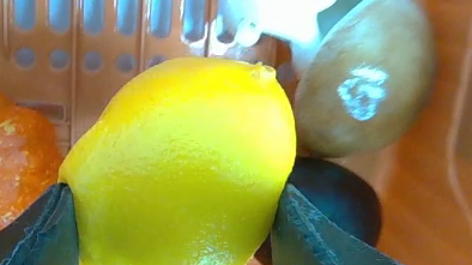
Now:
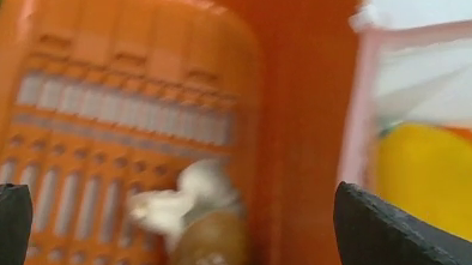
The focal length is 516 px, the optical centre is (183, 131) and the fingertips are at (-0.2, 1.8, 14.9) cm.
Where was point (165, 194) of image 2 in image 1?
out of view
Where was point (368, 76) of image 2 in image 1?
out of view
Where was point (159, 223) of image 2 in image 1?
[279, 26]
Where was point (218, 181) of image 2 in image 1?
out of view
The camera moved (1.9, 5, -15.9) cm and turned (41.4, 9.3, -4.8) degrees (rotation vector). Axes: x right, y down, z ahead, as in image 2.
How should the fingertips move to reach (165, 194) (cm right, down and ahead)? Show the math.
Match in image 1: out of view, so can't triangulate
Depth ≈ 35.9 cm
Right of the camera = (x − centre x) × depth / focal length = (165 − 183) × 35.9 / 516 = -1.3 cm
Down from the camera = (y − centre y) × depth / focal length = (194 − 131) × 35.9 / 516 = 4.4 cm
Offset = (right, down, depth) − fingertips = (-1.3, 4.4, 35.9) − (-0.2, 1.8, 14.9) = (-1.1, 2.6, 21.0) cm
Between the fingers? no
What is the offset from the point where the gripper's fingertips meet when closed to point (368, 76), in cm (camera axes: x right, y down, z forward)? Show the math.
Match in image 1: out of view, so can't triangulate
Depth ≈ 29.9 cm
Right of the camera = (x − centre x) × depth / focal length = (368 − 183) × 29.9 / 516 = 10.7 cm
Down from the camera = (y − centre y) × depth / focal length = (76 − 131) × 29.9 / 516 = -3.2 cm
Offset = (right, down, depth) − fingertips = (10.7, -3.2, 29.9) − (-0.2, 1.8, 14.9) = (10.9, -5.0, 15.0) cm
Between the fingers? no
